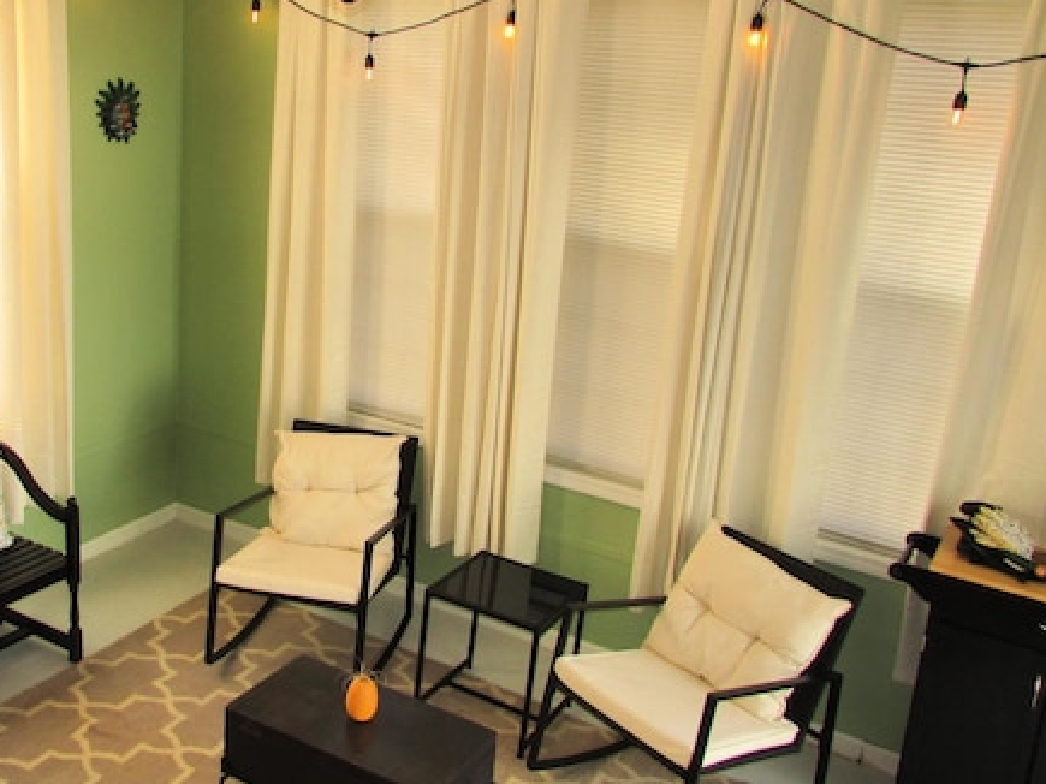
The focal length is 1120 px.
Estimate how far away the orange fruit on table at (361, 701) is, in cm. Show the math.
Edge pixels: (361, 672), (361, 723)
True size ≈ 14.3 cm
Apparent size = 723 − 672 = 51 px
Distance = focal length × true size / apparent size = 1120 × 14.3 / 51 = 314.0 cm
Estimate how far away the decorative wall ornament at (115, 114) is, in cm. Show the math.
Edge pixels: (118, 77), (118, 143)
True size ≈ 27.7 cm
Apparent size = 143 − 77 = 66 px
Distance = focal length × true size / apparent size = 1120 × 27.7 / 66 = 470.1 cm
